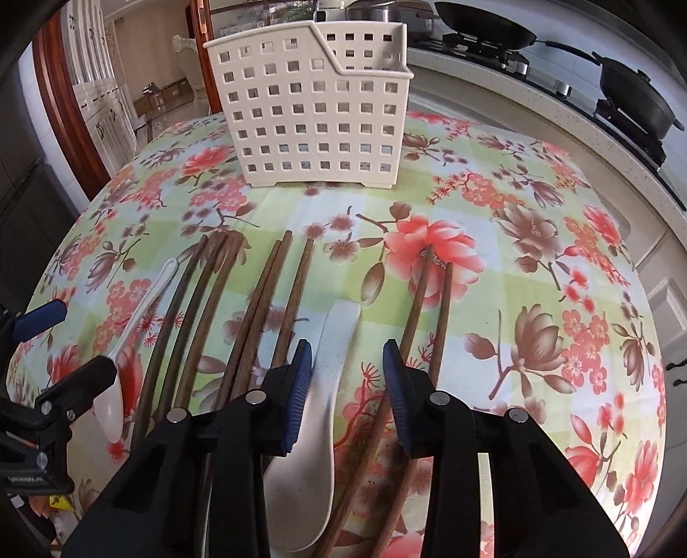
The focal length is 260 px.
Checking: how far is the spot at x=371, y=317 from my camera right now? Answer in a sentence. The spot at x=371, y=317 lies at roughly 15.9 centimetres from the camera.
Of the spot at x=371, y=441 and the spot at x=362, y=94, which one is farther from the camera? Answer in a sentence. Comparing how far the spot at x=362, y=94 and the spot at x=371, y=441 are from the camera, the farther is the spot at x=362, y=94.
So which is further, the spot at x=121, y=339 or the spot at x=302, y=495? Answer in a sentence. In this photo, of the spot at x=121, y=339 and the spot at x=302, y=495, the more distant one is the spot at x=121, y=339.
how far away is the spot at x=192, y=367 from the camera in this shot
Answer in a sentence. The picture puts the spot at x=192, y=367 at a depth of 13.9 centimetres.
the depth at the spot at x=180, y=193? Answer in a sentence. As far as I can tell, the spot at x=180, y=193 is 24.4 centimetres from the camera.
